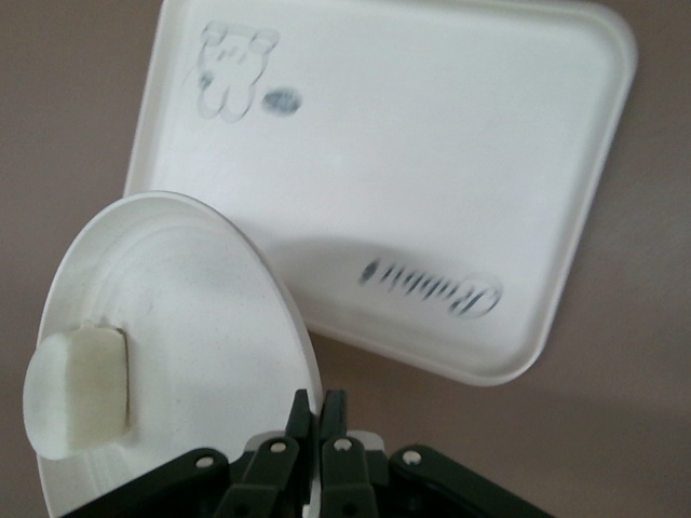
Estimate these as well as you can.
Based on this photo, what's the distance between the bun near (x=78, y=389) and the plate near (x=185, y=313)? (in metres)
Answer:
0.069
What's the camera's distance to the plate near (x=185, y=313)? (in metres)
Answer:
0.221
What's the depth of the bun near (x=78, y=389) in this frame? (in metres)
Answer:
0.218
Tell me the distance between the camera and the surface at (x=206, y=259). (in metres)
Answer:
0.212
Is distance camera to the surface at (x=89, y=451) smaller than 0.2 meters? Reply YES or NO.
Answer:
NO
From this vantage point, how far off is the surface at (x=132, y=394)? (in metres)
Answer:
0.241
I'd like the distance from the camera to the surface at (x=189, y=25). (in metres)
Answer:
0.301
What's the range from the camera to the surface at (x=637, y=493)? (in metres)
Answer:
0.239
